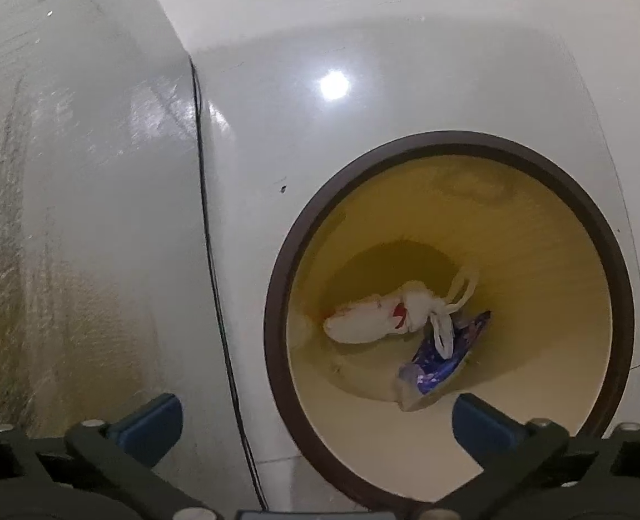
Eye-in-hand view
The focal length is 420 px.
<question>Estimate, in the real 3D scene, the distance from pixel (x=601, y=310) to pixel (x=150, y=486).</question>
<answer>298 millimeters</answer>
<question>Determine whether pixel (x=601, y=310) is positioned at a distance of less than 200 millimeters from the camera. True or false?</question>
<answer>false</answer>
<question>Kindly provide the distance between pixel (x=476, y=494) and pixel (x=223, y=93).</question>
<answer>555 millimeters</answer>
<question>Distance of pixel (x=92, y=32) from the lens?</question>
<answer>202 millimeters</answer>
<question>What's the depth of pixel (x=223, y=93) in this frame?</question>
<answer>522 millimeters</answer>
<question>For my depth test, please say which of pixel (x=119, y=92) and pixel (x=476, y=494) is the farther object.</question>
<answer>pixel (x=119, y=92)</answer>
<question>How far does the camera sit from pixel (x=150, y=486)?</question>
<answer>66 millimeters</answer>
